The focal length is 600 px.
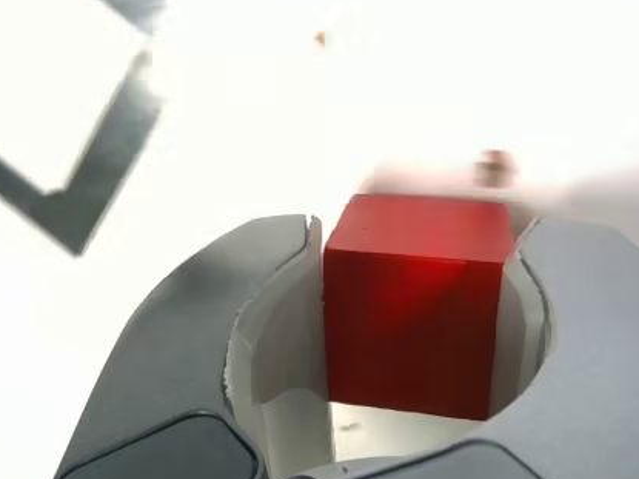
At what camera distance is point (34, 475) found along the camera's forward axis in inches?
10.26

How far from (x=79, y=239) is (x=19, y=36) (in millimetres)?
64

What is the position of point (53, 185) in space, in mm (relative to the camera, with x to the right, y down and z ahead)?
(-86, -17, 195)

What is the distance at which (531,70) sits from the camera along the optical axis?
14.6cm

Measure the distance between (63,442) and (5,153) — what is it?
0.409 ft

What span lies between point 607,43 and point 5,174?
0.180 meters

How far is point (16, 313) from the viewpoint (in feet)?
0.730

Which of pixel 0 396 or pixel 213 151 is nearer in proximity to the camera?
pixel 213 151

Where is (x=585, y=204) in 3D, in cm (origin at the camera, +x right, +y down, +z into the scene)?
(6.9, -0.9, 15.5)

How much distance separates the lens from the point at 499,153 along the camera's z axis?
0.156 m

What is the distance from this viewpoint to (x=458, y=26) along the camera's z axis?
0.482 ft

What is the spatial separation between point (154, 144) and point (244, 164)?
2.8 cm

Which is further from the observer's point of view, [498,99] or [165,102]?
[165,102]

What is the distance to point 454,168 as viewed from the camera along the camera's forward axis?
6.31 inches

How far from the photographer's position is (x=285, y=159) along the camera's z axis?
171 millimetres

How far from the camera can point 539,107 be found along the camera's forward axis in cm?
14.9

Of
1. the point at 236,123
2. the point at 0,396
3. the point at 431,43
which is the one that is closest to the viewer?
the point at 431,43

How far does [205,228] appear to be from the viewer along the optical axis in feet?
0.614

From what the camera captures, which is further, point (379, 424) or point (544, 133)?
point (379, 424)

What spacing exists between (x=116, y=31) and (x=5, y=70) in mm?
41

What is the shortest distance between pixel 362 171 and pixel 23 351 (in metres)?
0.154

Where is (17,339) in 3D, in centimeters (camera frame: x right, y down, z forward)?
(-11.6, 3.9, 22.8)

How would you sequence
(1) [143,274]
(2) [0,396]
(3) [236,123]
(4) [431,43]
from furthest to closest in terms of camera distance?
(2) [0,396] → (1) [143,274] → (3) [236,123] → (4) [431,43]
